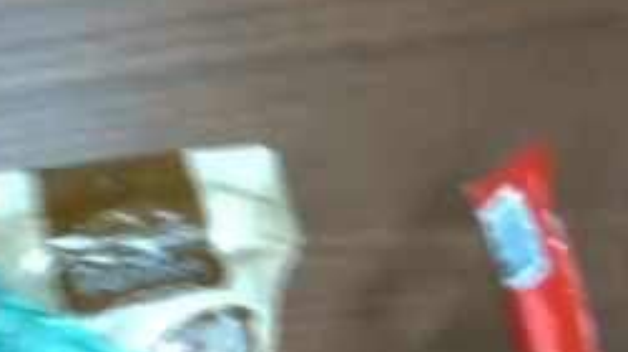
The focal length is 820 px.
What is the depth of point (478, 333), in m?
0.435
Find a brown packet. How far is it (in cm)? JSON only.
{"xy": [146, 242], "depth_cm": 33.1}
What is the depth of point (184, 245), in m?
0.335
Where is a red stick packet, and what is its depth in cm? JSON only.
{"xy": [511, 194], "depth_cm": 27.6}
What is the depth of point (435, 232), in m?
0.421
